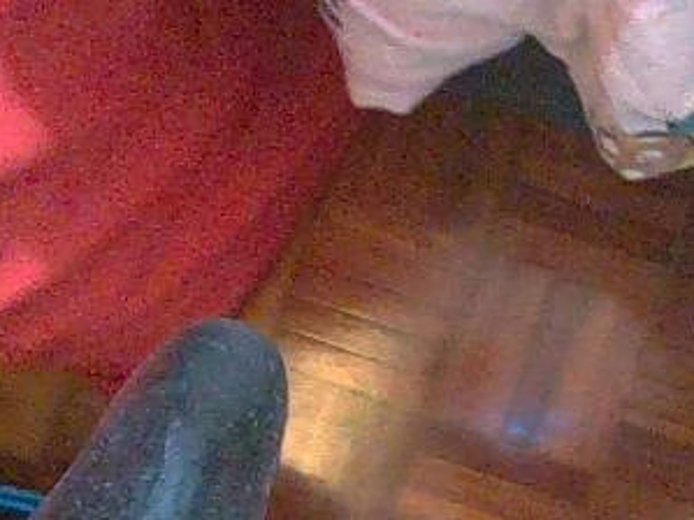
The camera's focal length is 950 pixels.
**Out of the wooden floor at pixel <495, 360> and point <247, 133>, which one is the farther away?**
wooden floor at pixel <495, 360>

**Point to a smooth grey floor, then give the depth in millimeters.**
no smooth grey floor visible

